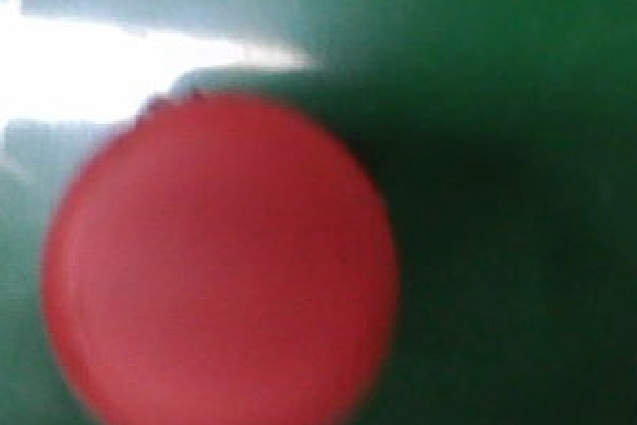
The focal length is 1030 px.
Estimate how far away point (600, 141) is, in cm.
18.6
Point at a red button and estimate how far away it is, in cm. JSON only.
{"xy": [223, 264], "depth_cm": 12.6}
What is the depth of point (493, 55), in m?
0.186
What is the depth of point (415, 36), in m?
0.186
